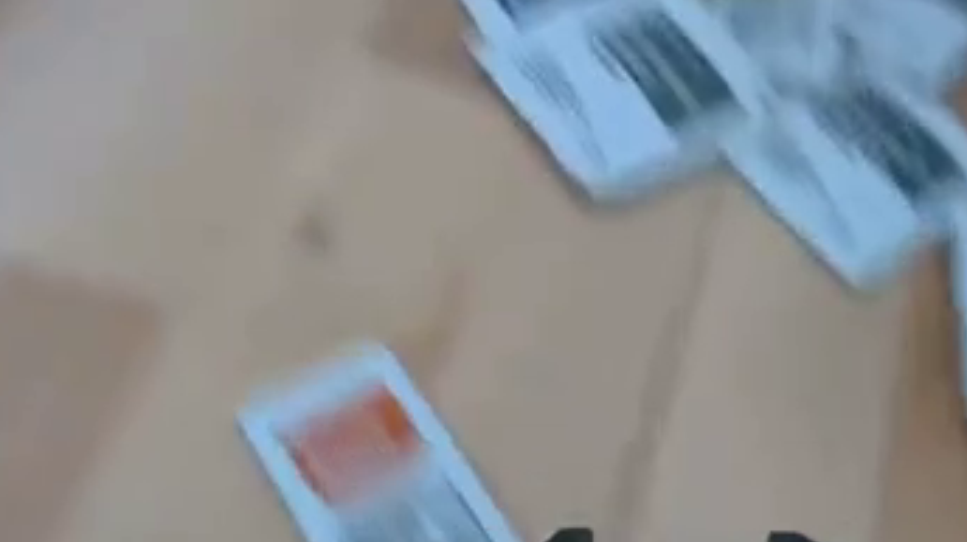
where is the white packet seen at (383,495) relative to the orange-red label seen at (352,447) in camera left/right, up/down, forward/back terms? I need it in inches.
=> Right: 0.3 inches; down: 0.3 inches; back: 0.1 inches.
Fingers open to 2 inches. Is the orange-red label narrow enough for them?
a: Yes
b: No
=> a
